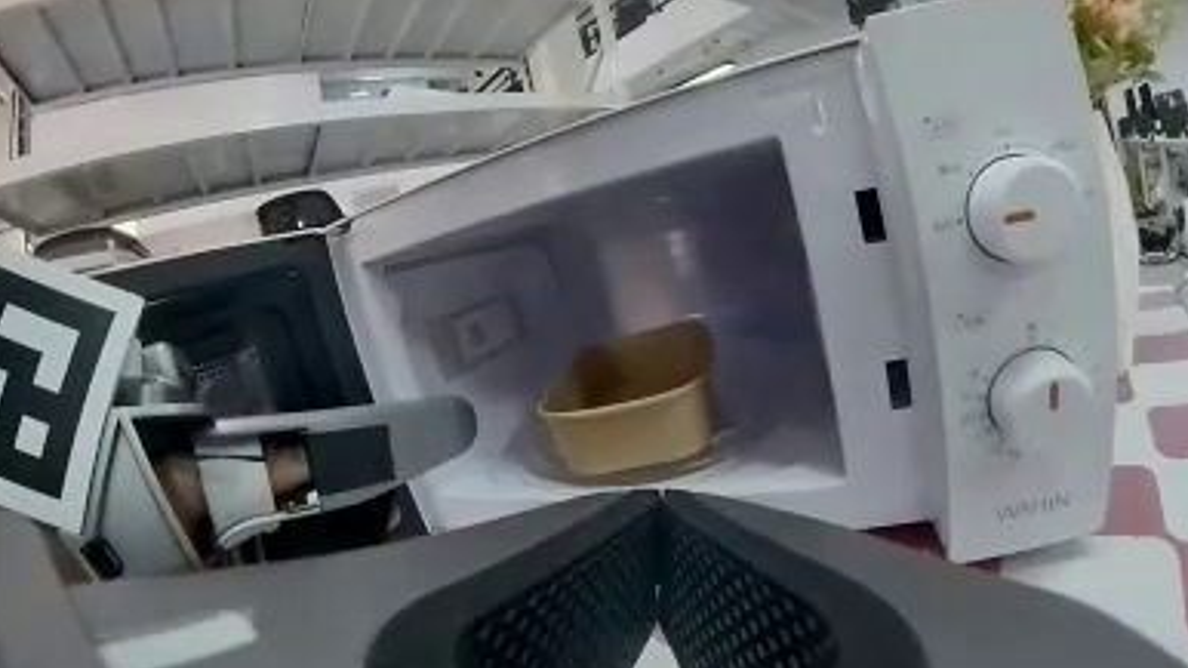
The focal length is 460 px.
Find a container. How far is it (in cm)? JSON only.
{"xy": [641, 429], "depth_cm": 26.1}
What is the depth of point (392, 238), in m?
0.27
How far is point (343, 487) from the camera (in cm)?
12.2
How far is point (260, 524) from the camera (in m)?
0.10
